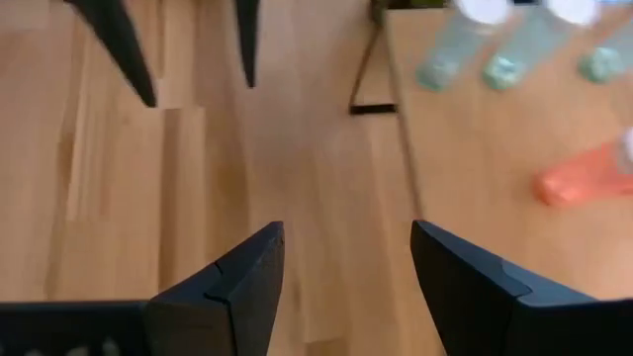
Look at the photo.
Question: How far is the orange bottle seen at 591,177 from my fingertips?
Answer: Around 17.7 cm

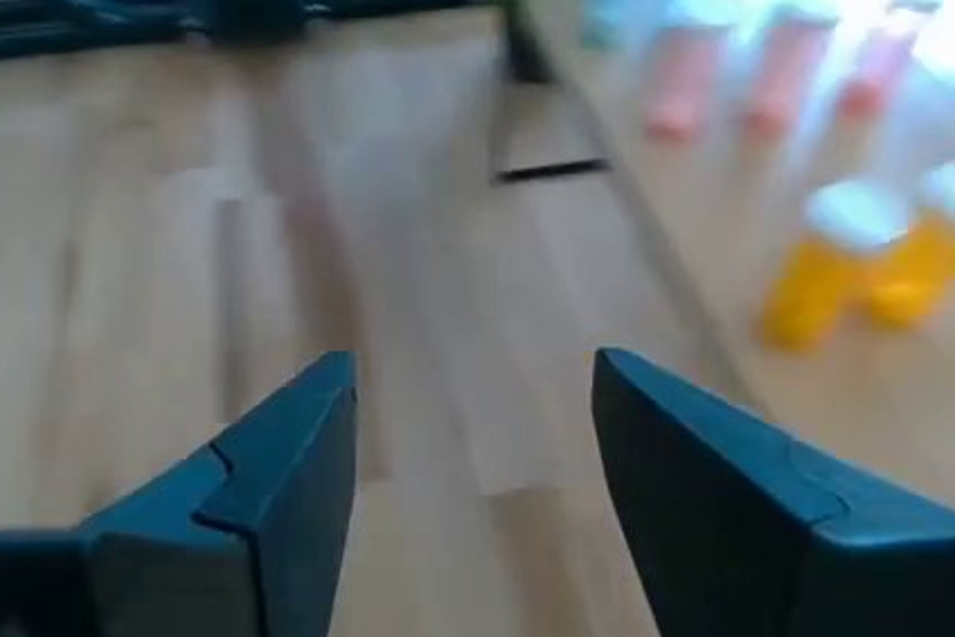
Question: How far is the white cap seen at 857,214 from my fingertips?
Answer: Around 17.0 cm

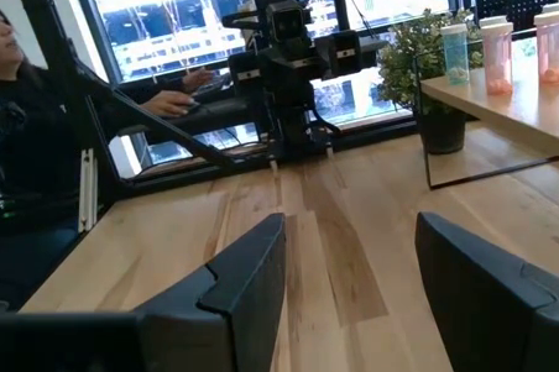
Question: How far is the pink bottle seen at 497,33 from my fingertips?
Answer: Around 33.3 cm

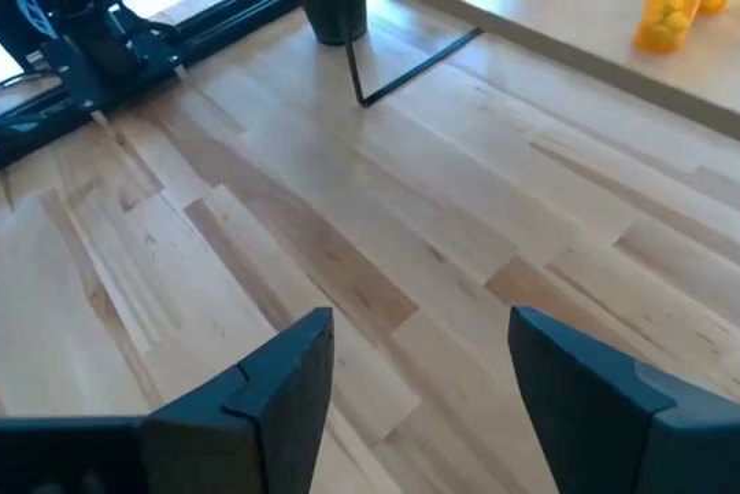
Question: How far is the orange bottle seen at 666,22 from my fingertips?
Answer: Around 20.0 cm

